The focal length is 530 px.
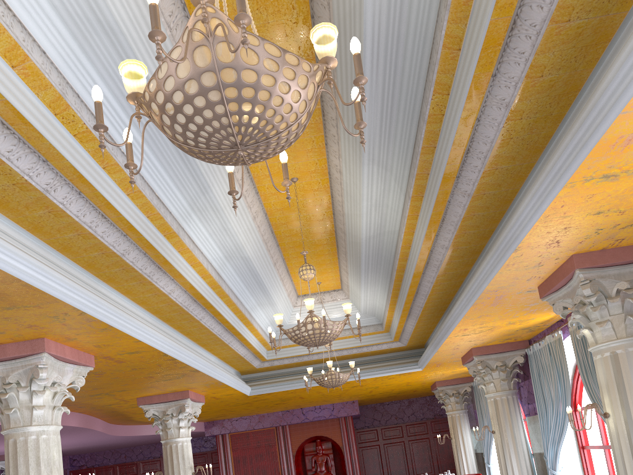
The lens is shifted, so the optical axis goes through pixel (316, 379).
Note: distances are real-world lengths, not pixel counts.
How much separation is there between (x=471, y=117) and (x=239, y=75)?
258cm

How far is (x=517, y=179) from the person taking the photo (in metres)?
4.70

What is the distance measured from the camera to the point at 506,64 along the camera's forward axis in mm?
3301

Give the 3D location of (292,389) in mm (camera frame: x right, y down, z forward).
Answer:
(-562, 217, 12188)

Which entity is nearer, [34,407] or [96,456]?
[34,407]

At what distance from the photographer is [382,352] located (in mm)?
12171

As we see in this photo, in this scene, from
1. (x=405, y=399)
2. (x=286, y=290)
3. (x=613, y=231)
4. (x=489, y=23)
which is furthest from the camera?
(x=405, y=399)

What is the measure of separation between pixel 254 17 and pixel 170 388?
22.5ft

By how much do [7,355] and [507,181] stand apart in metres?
5.25

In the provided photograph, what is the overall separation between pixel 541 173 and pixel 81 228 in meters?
3.68

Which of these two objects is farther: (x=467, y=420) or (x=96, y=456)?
(x=96, y=456)

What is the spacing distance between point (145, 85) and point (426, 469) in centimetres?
1746

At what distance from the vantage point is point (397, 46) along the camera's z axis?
3793mm

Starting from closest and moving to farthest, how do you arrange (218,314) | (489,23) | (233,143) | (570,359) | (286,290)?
(233,143)
(489,23)
(218,314)
(570,359)
(286,290)

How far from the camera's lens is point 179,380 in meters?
9.10

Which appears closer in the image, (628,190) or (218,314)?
(628,190)

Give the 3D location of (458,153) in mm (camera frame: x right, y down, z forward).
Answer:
(1163, -1851, 4323)

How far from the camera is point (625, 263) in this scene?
5244 mm

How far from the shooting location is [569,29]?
9.82ft

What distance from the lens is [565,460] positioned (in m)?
9.46

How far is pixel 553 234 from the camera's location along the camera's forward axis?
461 cm

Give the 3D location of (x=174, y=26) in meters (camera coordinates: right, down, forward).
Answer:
(-1.02, -2.54, 3.80)

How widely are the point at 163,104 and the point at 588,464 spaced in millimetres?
9419
